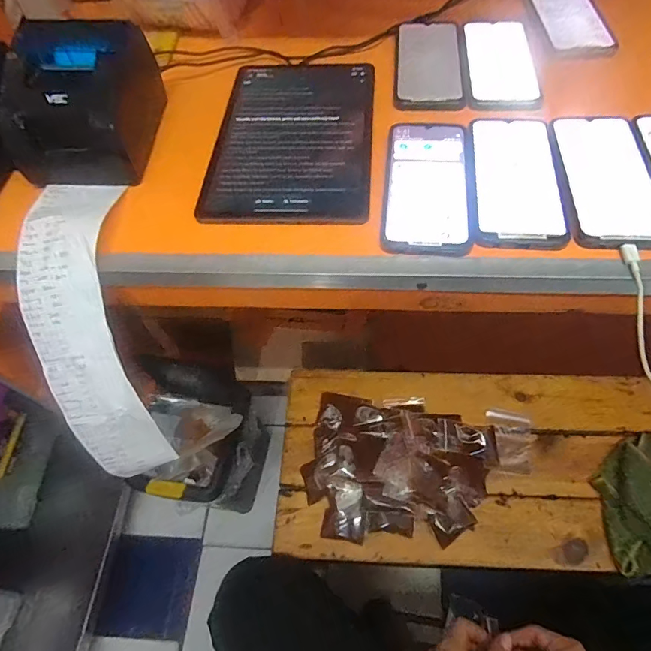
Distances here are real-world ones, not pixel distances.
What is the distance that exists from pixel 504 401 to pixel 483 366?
13.9cm

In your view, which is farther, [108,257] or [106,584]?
[106,584]

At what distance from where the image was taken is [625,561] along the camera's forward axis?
548 millimetres

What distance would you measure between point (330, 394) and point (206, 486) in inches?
12.64

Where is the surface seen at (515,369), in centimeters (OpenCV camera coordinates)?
(35.7, 8.4, 79.2)

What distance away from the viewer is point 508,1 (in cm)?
56.8

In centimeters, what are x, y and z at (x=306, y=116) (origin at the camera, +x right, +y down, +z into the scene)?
(-1.9, -22.5, 47.9)

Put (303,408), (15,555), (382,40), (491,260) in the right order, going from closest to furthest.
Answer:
1. (491,260)
2. (382,40)
3. (303,408)
4. (15,555)

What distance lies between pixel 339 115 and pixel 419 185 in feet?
0.450

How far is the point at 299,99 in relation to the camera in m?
0.495

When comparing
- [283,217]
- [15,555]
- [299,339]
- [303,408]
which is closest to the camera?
[283,217]

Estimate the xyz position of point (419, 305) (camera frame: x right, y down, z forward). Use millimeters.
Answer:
(88, -18, 399)

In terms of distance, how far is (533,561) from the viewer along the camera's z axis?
56.6 cm

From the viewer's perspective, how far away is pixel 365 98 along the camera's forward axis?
48.7 cm

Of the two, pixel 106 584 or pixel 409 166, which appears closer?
pixel 409 166

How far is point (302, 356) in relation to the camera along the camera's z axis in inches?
32.55

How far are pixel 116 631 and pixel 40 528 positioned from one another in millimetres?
279

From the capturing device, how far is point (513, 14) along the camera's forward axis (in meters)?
0.552

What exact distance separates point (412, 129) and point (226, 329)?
19.58 inches

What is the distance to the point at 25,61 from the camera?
0.426 meters

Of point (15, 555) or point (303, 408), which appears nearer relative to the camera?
point (303, 408)

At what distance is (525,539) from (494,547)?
0.045m

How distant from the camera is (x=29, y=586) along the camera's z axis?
3.101 feet
